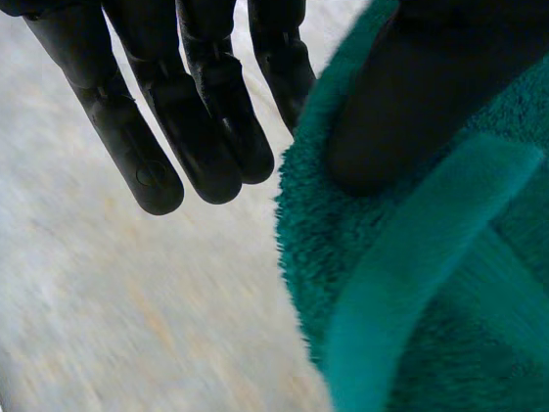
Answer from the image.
Ranking the surface at (247, 240) and the surface at (1, 107) by distance from the camera, which comes out farther? surface at (1, 107)
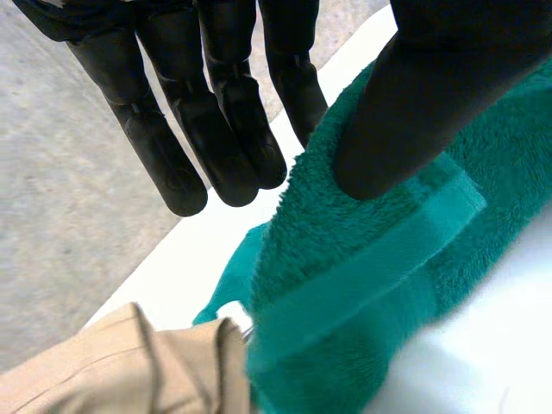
Ranking the surface at (26, 103) and the surface at (116, 367) by distance from the camera, which comes out farther? surface at (26, 103)
